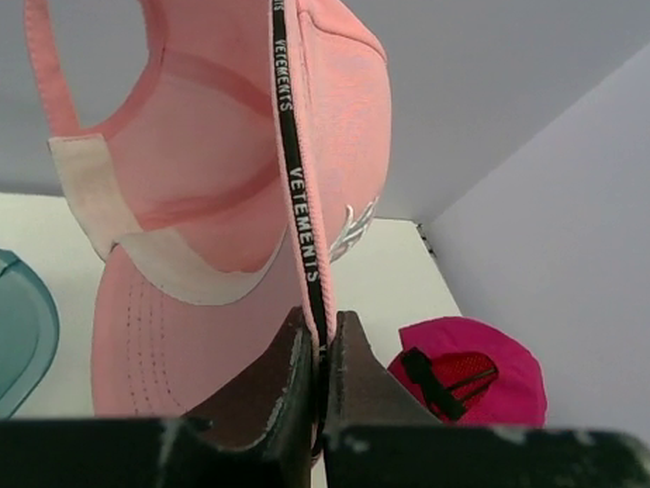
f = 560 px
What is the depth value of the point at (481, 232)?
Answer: Approximately 1000 millimeters.
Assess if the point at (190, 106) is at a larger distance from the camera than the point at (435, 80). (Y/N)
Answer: N.
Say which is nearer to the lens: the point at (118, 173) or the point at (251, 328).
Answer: The point at (251, 328).
